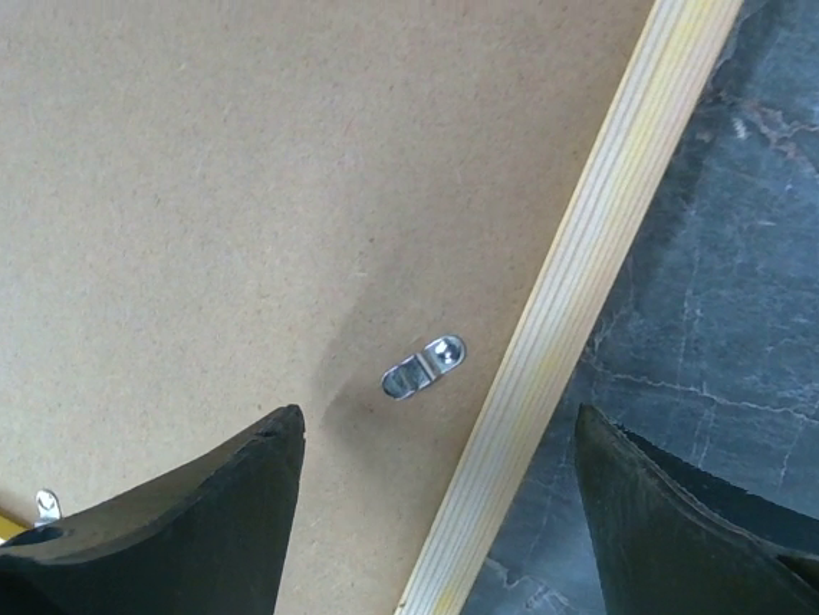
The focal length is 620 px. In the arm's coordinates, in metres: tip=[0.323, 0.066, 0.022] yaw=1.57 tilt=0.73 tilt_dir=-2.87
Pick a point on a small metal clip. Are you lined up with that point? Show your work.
Small metal clip: pixel (443, 355)
Where the gripper would land if it went straight down: (444, 410)
Gap right in the image ≈ 0.000 m
Gap up in the image ≈ 0.014 m
Image right, in the arm's axes = (cos(yaw), sin(yaw)) = (cos(1.57), sin(1.57)) = (0.001, 1.000)
Image up, in the arm's axes = (-sin(yaw), cos(yaw)) = (-1.000, 0.001)
Move = gap right × image right + gap up × image up = 0.000 × (0.001, 1.000) + 0.014 × (-1.000, 0.001) = (-0.014, 0.000) m
New position = tip + move = (0.323, 0.066) + (-0.014, 0.000) = (0.309, 0.066) m
Length of the move = √((-0.014)² + 0.000²) = 0.014 m
Lined up (within 0.02 m)? 0.014 < 0.02, so yes
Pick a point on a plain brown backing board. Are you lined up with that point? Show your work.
Plain brown backing board: pixel (188, 200)
Where the gripper would land if it went straight down: (444, 410)
Gap right in the image ≈ -0.067 m
Gap up in the image ≈ 0.052 m
Image right, in the arm's axes = (cos(yaw), sin(yaw)) = (cos(1.57), sin(1.57)) = (0.001, 1.000)
Image up, in the arm's axes = (-sin(yaw), cos(yaw)) = (-1.000, 0.001)
Move = gap right × image right + gap up × image up = -0.067 × (0.001, 1.000) + 0.052 × (-1.000, 0.001) = (-0.052, -0.067) m
New position = tip + move = (0.323, 0.066) + (-0.052, -0.067) = (0.271, -0.001) m
Length of the move = √((-0.052)² + (-0.067)²) = 0.085 m
Lined up (within 0.02 m)? 0.085 ≥ 0.02, so no
